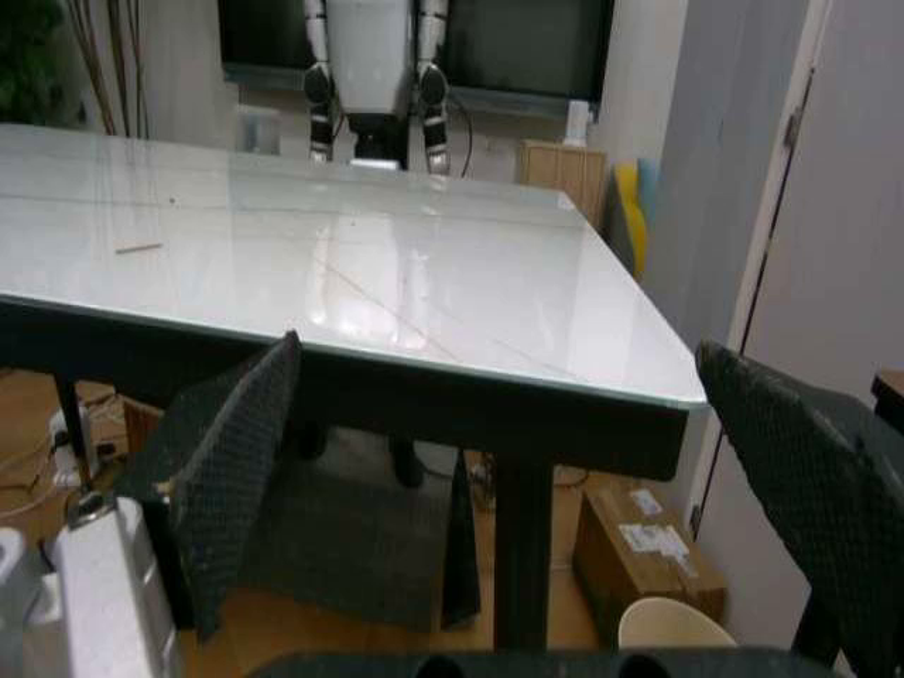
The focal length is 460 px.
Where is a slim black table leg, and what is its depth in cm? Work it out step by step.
Pixel: (523, 483)
Edge pixels: (496, 553), (549, 554)
Size in pixels = √((549 − 496)² + (554 − 553)²) = 53 px
Real size ≈ 4.2 cm
Distance from the camera = focal length × real size / size in pixels = 460 × 4.2 / 53 = 36.5 cm
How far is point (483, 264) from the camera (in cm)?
40.4
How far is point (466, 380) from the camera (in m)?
0.259
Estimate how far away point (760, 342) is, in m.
0.916
